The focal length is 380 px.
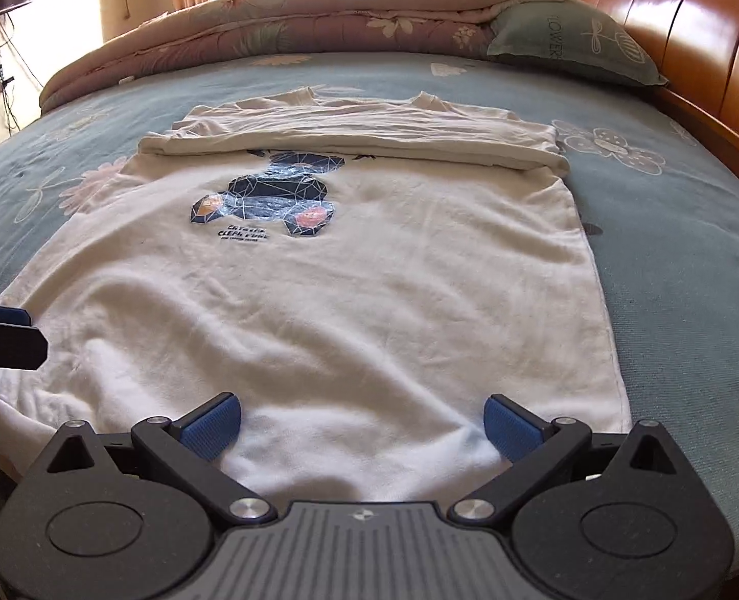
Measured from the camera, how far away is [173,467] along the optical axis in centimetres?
6.4

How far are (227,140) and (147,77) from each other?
95.0cm

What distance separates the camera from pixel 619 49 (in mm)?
588

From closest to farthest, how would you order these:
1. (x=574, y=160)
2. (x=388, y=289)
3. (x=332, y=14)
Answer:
(x=388, y=289) < (x=574, y=160) < (x=332, y=14)

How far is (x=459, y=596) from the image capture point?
3.7cm

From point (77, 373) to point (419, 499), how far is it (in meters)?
0.175

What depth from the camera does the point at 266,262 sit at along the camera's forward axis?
0.209 metres

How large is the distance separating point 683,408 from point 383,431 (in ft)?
0.492

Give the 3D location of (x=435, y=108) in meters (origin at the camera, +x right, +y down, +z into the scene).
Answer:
(0.080, -0.231, 0.413)

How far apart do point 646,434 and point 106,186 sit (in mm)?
417

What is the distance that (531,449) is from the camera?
0.095m

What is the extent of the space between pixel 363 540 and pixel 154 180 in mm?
362

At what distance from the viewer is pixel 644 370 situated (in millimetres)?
152

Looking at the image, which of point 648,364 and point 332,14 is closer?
point 648,364

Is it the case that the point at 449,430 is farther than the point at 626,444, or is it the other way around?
the point at 449,430

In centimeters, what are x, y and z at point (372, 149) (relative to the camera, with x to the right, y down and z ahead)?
(0.3, -12.6, 30.4)

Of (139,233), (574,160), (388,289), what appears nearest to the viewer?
(388,289)

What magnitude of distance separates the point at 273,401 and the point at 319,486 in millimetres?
45

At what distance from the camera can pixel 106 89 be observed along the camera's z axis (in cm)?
89.6

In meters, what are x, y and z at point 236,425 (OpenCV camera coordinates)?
(-0.051, 0.048, 0.134)

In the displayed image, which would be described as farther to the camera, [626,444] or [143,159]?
[143,159]

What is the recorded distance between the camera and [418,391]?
14.8 centimetres

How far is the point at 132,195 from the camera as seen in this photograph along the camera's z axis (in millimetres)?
280
